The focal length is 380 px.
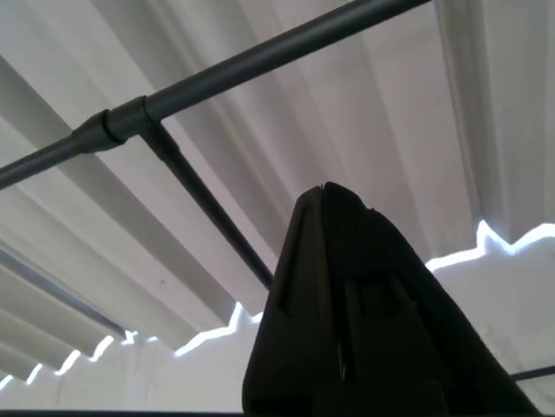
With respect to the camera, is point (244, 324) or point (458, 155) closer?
point (458, 155)

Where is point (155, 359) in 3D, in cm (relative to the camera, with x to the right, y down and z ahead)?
(-49.7, 61.8, 154.9)

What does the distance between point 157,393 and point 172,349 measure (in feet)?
0.550

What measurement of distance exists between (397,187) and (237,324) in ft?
2.716

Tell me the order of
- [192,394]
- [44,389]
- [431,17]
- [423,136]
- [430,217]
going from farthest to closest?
[44,389]
[192,394]
[430,217]
[423,136]
[431,17]

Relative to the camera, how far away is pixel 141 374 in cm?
153.2

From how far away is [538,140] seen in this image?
973 mm

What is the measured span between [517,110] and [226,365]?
1.242m

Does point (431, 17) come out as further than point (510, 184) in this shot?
No

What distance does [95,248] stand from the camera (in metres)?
1.144

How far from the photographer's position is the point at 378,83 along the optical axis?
2.849 ft

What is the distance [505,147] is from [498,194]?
168mm

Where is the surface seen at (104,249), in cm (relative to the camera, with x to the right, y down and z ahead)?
(-52.0, 12.4, 115.0)

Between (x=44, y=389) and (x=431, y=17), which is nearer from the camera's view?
(x=431, y=17)

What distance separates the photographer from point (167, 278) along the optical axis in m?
1.267

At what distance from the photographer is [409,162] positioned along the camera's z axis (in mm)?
1019

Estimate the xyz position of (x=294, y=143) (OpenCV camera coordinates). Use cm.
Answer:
(4.5, -16.9, 97.8)

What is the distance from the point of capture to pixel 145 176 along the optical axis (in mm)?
997

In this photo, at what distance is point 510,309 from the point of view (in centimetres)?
111.6

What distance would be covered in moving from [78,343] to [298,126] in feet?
4.658

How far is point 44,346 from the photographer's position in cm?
165.7

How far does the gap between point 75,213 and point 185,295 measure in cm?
46.4

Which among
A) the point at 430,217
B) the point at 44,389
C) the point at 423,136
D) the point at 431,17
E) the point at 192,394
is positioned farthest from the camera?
the point at 44,389
